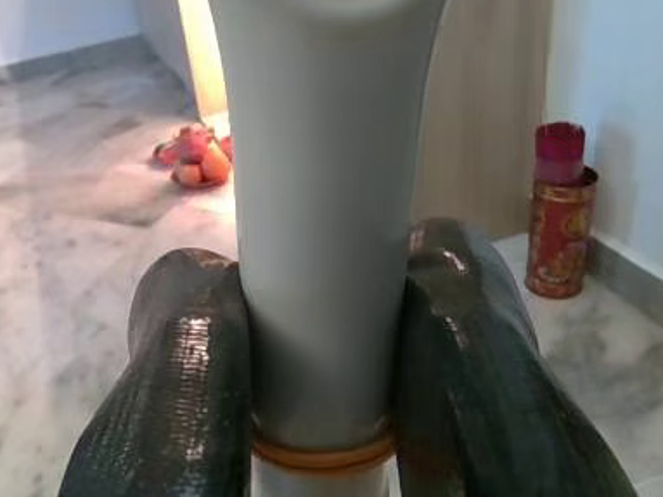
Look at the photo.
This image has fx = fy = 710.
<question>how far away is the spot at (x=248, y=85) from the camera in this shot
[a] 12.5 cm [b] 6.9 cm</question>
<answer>[b]</answer>
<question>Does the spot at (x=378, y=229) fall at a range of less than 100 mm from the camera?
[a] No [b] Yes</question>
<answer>[b]</answer>
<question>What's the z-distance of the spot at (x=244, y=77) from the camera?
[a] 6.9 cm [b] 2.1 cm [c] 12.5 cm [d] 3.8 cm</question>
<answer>[a]</answer>
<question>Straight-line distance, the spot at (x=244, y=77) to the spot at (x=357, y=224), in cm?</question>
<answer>1.9 cm</answer>
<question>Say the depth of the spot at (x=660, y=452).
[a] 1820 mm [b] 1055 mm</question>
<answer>[b]</answer>
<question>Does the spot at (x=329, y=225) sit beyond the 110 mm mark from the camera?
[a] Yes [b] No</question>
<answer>[b]</answer>
